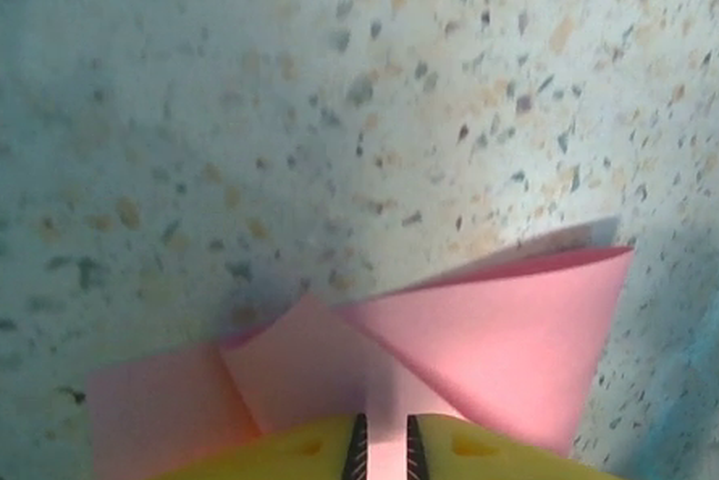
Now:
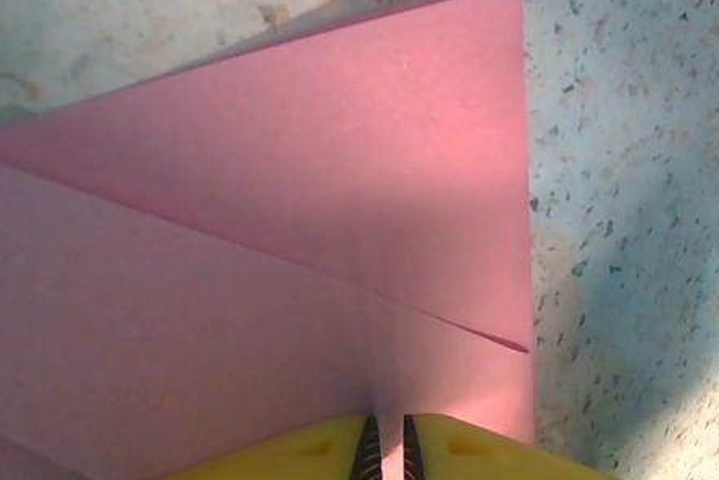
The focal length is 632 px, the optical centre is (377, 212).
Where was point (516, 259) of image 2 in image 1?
[580, 416]
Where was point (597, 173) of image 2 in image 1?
[644, 360]
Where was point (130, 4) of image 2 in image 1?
[436, 265]
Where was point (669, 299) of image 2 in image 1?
[664, 447]
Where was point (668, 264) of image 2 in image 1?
[670, 422]
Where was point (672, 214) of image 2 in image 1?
[683, 387]
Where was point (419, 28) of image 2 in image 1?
[574, 276]
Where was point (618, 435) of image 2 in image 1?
out of view
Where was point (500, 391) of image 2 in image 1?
out of view
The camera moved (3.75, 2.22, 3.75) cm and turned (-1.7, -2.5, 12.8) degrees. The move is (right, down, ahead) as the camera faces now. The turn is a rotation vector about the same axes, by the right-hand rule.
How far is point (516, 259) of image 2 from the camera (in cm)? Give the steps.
In image 1: (580, 416)
Lens distortion: small
Without the rotation = (580, 416) rotated by (1.7, 2.5, -12.8) degrees = (648, 345)
Disparity in x = 648 - 516 = 132 px
Pixels from centre = 648 - 377 = 271 px
Depth = (focal length * move right - pixels from centre * move ahead) / disparity = (632 * 3.75 - 271 * 3.75) / 132 = (2370 - 1016.25) / 132 = 1353.75 / 132 = 10.3 cm
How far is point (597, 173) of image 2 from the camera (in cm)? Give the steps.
In image 1: (644, 360)
Lens distortion: small
Without the rotation = (644, 360) rotated by (1.7, 2.5, -12.8) degrees = (700, 277)
Disparity in y = 277 - 173 = 104 px
Pixels from centre = 277 - 212 = 65 px
Depth = (focal length * move down - pixels from centre * move ahead) / disparity = (632 * 2.22 - 65 * 3.75) / 104 = (1403.04 - 243.75) / 104 = 1159.29 / 104 = 11.1 cm
